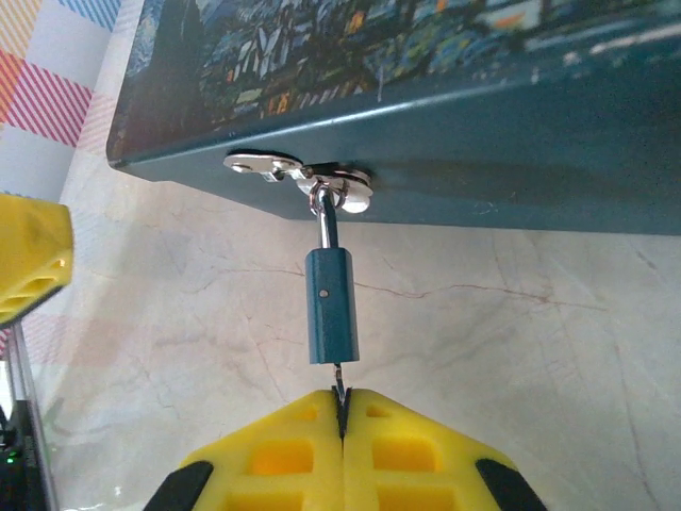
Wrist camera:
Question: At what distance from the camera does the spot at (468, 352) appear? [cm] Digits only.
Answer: 11.8

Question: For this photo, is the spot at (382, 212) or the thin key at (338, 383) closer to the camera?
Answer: thin key at (338, 383)

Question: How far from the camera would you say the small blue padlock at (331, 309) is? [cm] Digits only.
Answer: 8.8

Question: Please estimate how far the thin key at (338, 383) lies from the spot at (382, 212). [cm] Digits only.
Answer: 5.8

